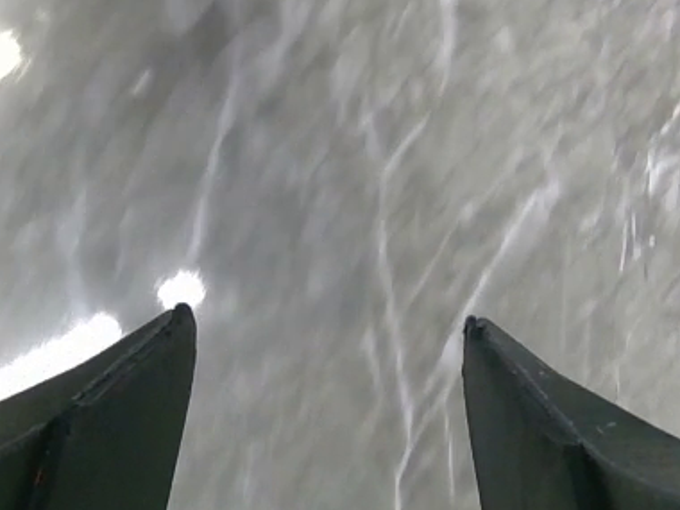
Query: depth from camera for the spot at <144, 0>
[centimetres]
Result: 24.2 cm
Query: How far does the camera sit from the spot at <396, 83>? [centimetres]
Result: 28.2 cm
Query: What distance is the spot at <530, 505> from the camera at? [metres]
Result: 0.094 m
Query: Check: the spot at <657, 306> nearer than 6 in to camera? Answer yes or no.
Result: No
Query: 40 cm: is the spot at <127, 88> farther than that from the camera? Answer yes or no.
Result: No
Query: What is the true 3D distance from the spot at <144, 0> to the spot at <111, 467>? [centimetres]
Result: 18.6 cm
